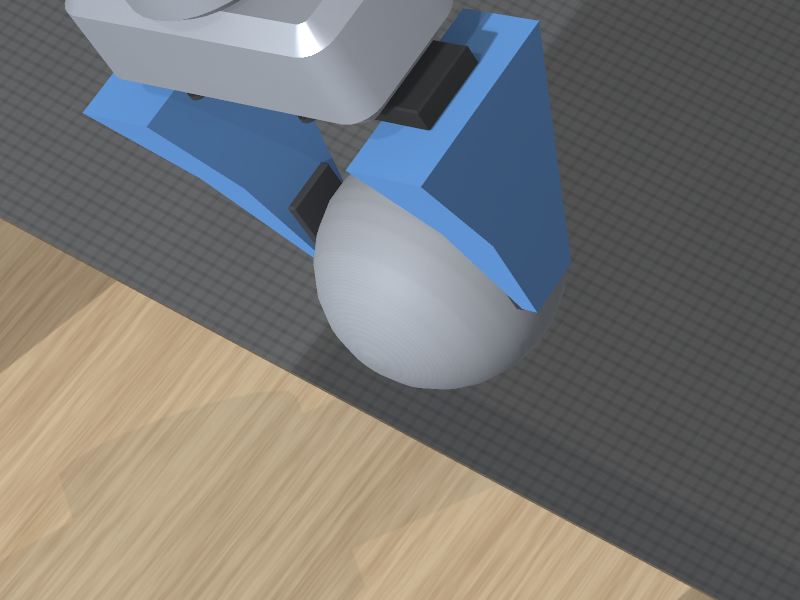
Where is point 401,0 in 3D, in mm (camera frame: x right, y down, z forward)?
(0, -60, 661)

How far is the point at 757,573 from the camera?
1978 mm

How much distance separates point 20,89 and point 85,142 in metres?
0.062

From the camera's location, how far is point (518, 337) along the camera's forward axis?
728mm

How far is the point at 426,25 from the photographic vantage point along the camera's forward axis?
0.667 metres

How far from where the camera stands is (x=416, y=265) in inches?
28.16

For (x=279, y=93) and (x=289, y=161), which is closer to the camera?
(x=279, y=93)

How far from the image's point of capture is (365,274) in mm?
720

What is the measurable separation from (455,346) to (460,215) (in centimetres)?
5.6

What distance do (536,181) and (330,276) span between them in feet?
0.198

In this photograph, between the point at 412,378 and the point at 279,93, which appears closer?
the point at 279,93

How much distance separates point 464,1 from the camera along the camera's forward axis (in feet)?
7.355

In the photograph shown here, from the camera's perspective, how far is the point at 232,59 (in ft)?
2.196

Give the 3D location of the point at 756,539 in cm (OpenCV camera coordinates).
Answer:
(21.5, 14.4, 199.3)

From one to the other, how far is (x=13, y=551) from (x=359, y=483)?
0.387ft

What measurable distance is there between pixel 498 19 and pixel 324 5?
1.79 inches

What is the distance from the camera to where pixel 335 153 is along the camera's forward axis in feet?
7.072

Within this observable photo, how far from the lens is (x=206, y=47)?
67.2 cm

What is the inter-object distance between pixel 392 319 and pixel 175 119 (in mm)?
64

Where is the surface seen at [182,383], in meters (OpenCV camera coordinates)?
(-0.075, 0.029, 1.135)
